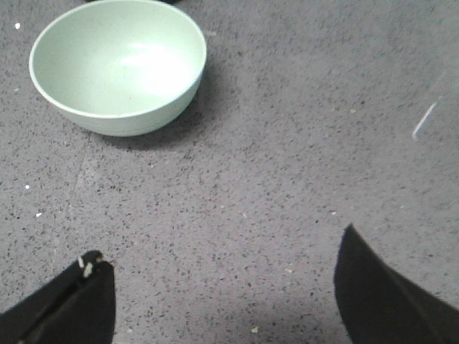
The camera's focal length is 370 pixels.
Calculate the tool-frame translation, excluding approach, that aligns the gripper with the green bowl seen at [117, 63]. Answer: left by 9.2 cm, up by 4.5 cm
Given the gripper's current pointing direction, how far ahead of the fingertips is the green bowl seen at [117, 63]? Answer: 26.4 cm
